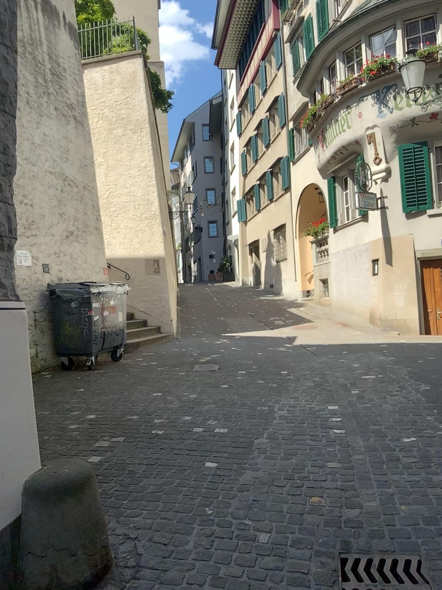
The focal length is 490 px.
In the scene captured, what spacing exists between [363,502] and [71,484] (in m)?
1.64

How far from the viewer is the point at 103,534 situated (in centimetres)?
217

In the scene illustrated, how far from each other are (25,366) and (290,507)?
164 cm

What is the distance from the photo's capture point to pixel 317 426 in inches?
166

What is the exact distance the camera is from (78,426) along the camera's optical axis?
434cm

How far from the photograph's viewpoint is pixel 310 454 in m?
3.56

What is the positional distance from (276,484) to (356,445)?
3.06ft

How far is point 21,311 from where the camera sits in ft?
7.04

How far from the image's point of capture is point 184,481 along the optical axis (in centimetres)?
313

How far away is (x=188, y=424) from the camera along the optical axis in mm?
4387

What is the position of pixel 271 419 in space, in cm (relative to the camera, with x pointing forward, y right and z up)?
(448, 45, -115)

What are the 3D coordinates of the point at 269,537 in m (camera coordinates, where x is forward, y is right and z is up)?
(2.45, 0.24, -1.22)

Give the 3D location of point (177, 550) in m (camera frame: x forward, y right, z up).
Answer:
(2.34, -0.21, -1.23)

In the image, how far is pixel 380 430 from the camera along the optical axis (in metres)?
4.00

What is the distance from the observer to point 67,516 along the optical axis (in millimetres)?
2070
